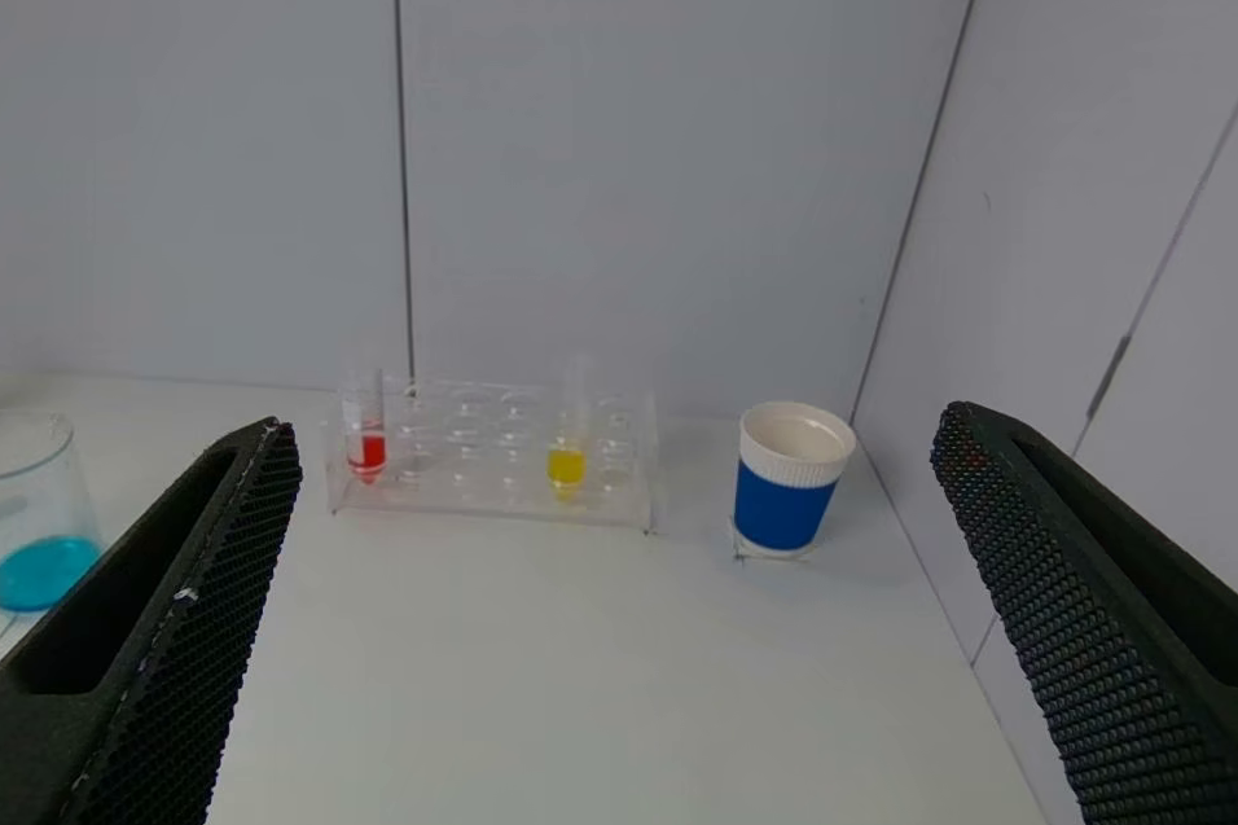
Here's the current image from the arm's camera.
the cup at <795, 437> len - 108 millimetres
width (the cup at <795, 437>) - 63 millimetres
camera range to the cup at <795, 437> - 585 millimetres
